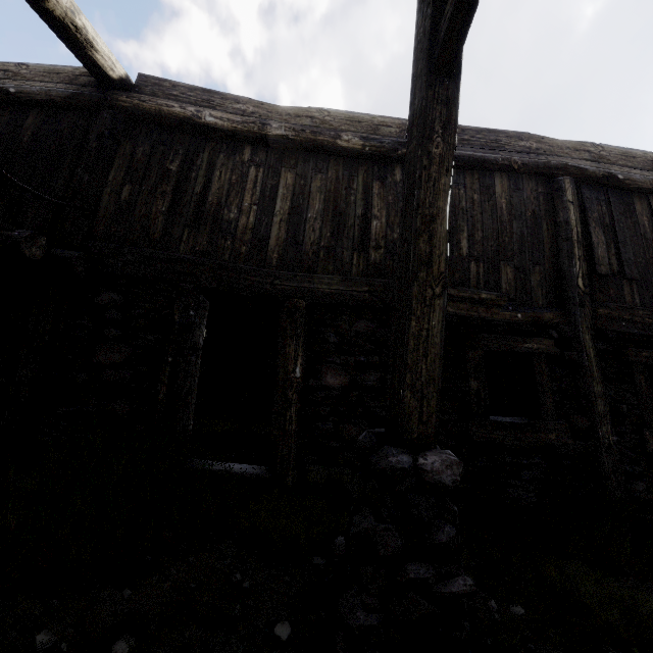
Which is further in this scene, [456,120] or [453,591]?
[456,120]

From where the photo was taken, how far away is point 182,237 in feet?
15.0

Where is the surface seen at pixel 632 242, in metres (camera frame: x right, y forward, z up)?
(4.84, 5.17, 1.33)

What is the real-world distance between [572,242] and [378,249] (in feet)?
9.77

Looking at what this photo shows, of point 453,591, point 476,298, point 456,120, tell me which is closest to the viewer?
point 453,591

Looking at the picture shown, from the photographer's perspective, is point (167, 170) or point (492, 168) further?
point (492, 168)

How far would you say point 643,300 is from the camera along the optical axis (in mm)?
4938

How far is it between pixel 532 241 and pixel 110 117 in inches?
257

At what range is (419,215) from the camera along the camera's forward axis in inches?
90.1

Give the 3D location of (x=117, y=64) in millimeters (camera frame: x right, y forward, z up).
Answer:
(-3031, 4742, 3801)

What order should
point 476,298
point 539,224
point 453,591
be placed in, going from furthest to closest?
1. point 539,224
2. point 476,298
3. point 453,591

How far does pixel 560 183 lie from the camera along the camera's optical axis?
5.19 meters

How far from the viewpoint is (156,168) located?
479 cm

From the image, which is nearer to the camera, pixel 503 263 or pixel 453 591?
pixel 453 591

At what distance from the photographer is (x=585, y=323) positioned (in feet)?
15.3

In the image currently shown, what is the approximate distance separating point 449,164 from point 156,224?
3.94 metres

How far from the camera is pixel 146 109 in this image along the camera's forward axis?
486cm

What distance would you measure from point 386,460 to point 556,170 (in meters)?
5.73

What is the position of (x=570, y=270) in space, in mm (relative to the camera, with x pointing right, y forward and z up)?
(3637, 4859, 828)

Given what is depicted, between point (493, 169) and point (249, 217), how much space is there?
12.9 ft

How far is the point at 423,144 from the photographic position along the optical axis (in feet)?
7.61

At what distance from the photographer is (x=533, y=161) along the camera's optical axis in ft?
17.2

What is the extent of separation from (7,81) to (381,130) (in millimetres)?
5631
